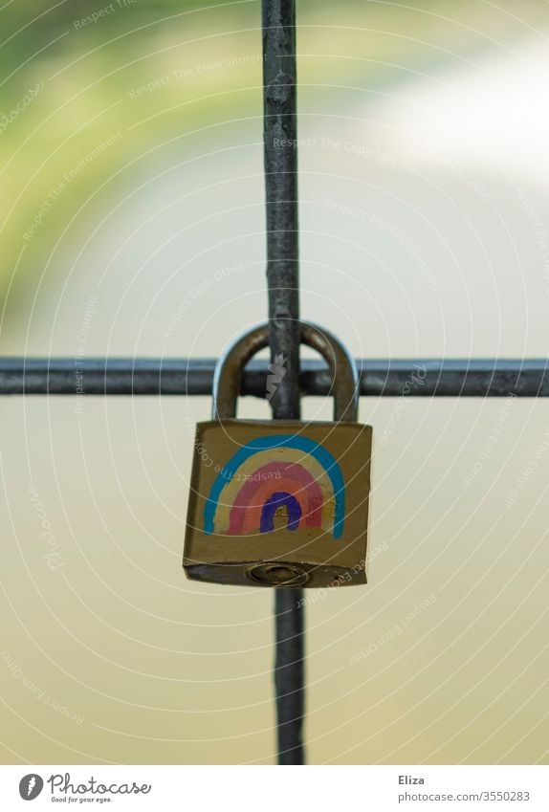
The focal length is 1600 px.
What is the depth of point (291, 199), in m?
0.34
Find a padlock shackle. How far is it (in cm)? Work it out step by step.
Position in the image: (310, 339)
Opposite edges: (216, 369), (356, 369)
Size in the image = 356 − 216 = 140 px
Physical size ≈ 3.1 cm
Depth = focal length × physical size / size in the image = 1600 × 3.1 / 140 = 35.4 cm
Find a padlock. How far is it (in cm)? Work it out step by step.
Position in the image: (280, 484)
Opposite edges: (267, 585), (303, 323)
Size in the image = √((303 − 267)² + (585 − 323)²) = 264 px
Physical size ≈ 5.8 cm
Depth = focal length × physical size / size in the image = 1600 × 5.8 / 264 = 35.2 cm
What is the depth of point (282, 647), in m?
0.36
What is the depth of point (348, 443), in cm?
35.6
